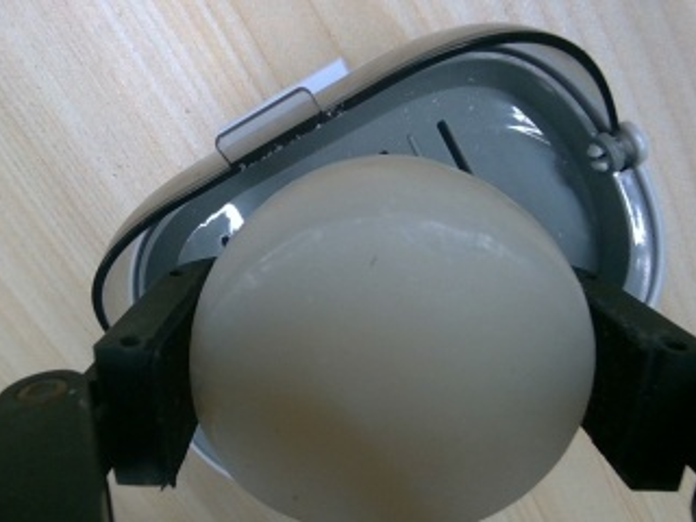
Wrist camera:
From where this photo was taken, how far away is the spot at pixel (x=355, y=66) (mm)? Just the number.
142
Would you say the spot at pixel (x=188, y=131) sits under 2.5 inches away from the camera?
No.
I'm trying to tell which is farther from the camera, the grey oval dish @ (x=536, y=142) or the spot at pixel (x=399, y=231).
grey oval dish @ (x=536, y=142)
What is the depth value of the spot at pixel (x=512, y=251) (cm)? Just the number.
6.7
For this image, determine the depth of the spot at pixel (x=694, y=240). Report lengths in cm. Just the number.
15.7
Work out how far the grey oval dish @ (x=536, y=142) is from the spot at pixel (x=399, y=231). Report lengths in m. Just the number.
0.092
